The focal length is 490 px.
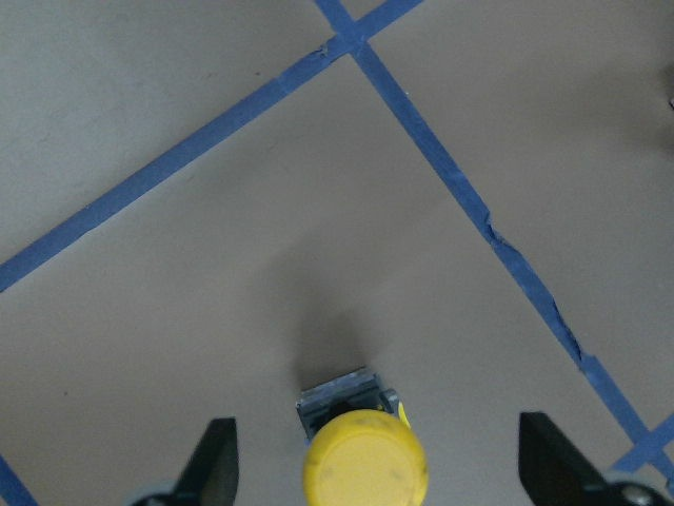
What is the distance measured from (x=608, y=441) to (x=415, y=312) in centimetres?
10.9

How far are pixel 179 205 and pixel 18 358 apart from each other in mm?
98

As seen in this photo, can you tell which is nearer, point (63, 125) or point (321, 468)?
point (321, 468)

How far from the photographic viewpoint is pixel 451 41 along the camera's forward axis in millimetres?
232

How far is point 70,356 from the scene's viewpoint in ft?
0.709

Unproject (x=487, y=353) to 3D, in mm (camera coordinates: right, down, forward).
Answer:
(68, 47, 227)

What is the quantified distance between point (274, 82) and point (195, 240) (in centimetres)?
8.1

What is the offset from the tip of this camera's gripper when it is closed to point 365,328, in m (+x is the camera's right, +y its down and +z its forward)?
(0.000, -0.023, 0.064)

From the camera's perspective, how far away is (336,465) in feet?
0.471

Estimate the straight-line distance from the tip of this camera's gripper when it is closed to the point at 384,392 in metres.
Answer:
0.027

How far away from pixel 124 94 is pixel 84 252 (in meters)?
0.074

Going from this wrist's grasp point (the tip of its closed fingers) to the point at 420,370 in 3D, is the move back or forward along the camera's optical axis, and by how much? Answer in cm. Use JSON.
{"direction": "forward", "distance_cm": 6.5}

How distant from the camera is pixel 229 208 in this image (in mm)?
223

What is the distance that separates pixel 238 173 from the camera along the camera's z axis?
223mm

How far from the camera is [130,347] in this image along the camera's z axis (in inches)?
8.58

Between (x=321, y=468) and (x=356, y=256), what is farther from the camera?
(x=356, y=256)

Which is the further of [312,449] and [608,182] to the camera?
[608,182]

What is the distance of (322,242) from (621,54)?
17.1 cm

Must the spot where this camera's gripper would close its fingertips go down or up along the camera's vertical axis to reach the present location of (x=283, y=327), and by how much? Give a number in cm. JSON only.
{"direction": "up", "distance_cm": 2.4}

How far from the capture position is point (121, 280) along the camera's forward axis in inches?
8.61

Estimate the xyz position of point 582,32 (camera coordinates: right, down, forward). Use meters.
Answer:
(0.118, -0.107, 0.235)

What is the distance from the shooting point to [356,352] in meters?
0.223

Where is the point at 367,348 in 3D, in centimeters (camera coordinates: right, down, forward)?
(1.3, 4.4, 22.4)

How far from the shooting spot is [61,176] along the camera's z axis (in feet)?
0.718

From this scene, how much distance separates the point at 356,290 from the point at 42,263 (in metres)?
0.140
